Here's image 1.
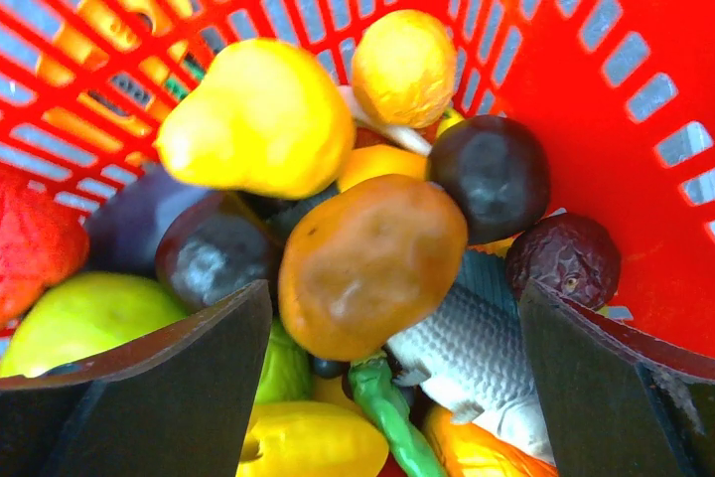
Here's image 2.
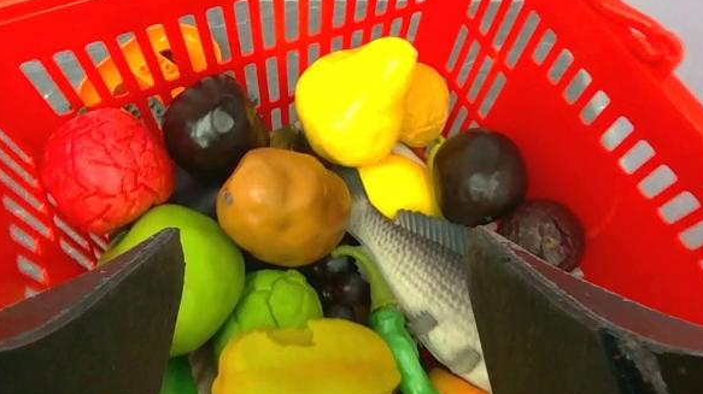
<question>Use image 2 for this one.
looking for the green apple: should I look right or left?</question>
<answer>left</answer>
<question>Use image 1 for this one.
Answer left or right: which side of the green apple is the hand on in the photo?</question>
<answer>right</answer>
